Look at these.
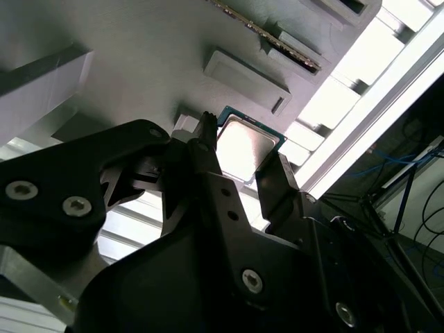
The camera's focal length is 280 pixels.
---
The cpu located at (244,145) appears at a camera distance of 15 cm.
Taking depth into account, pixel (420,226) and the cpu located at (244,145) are 149 cm apart.
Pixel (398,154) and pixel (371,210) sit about 29 cm from each other.
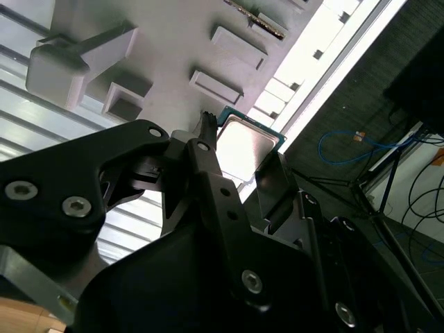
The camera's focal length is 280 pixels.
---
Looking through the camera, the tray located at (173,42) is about 27 cm away.
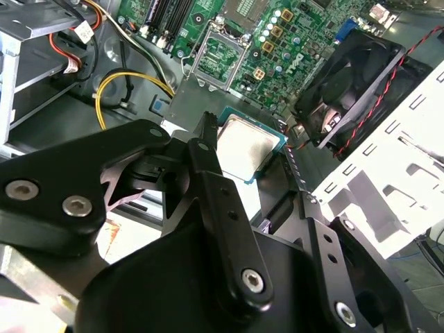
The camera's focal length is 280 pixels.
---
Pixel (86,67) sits 33 cm from the camera.
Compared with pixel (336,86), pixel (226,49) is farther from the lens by 8 cm.
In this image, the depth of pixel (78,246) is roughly 6 cm.
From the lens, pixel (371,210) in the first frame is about 116 cm away.
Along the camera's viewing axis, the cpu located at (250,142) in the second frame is 16 cm out.
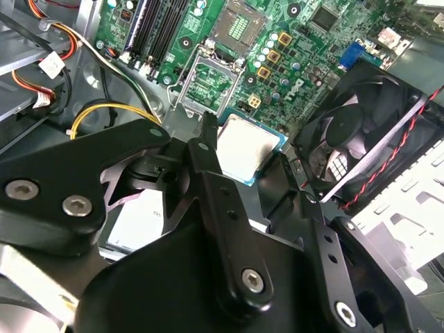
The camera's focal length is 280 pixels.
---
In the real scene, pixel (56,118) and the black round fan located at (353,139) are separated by 31 cm, point to point.
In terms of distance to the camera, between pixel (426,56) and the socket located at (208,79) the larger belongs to the socket located at (208,79).
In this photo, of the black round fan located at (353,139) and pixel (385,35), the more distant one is pixel (385,35).
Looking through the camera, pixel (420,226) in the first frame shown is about 128 cm away.
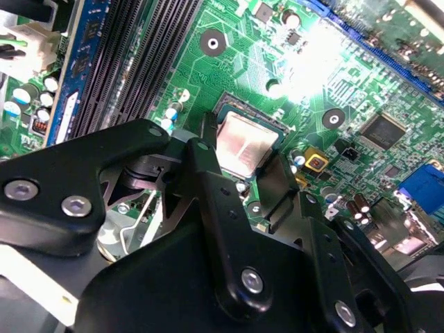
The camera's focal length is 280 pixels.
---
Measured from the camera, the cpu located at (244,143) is 15 cm away.
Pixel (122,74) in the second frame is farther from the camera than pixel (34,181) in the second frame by 22 cm.
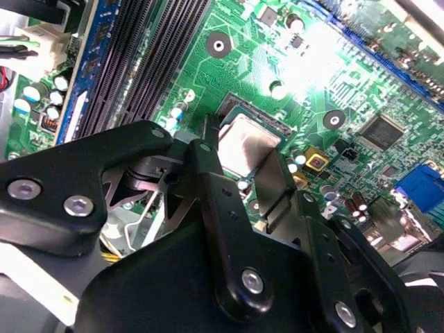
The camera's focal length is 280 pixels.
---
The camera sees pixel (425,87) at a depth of 12 cm.
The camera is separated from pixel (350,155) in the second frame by 136 cm.
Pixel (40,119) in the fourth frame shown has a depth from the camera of 28 cm.
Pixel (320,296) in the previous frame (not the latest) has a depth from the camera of 7 cm.
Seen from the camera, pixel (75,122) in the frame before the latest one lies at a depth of 14 cm.
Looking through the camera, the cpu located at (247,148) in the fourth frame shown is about 15 cm away.
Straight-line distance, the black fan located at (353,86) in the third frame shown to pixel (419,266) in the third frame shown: 227 cm.
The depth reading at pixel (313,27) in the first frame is 17 cm.
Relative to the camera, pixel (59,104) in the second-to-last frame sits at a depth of 11 cm.
